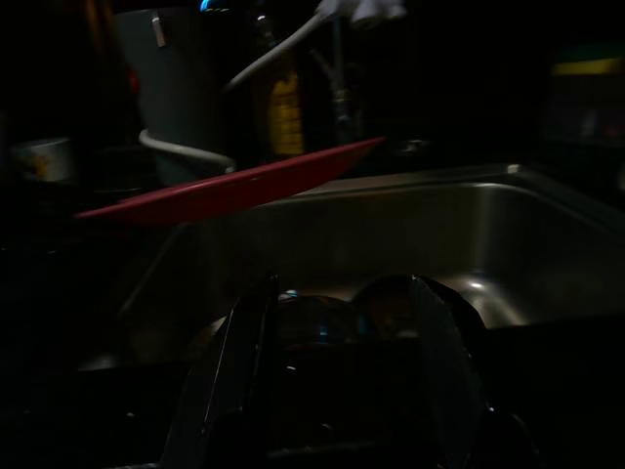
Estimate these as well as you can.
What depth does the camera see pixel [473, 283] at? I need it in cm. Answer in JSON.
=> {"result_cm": 59.4}
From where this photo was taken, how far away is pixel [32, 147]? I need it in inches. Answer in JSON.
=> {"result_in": 22.8}
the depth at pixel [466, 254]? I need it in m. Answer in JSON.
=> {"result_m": 0.597}
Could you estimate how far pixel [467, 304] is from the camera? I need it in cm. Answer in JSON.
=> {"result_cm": 9.7}
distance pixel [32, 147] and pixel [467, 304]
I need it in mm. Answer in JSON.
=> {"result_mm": 671}
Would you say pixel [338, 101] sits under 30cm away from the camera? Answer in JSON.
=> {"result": false}
